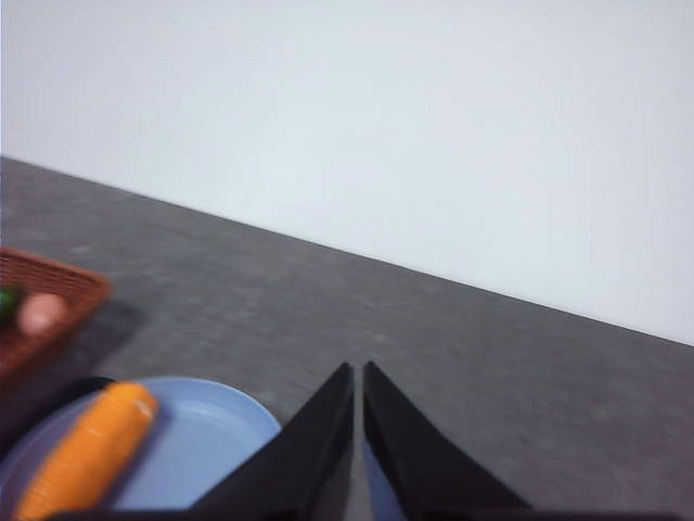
(1) Tell me which of the surface at x=388, y=22 and the surface at x=56, y=188 sits nearer to the lens.
Solution: the surface at x=388, y=22
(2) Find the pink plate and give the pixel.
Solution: not found
(3) Compared with the plate located at x=207, y=435, is the surface at x=309, y=77 farther from the camera? Reply YES or NO.
Solution: YES
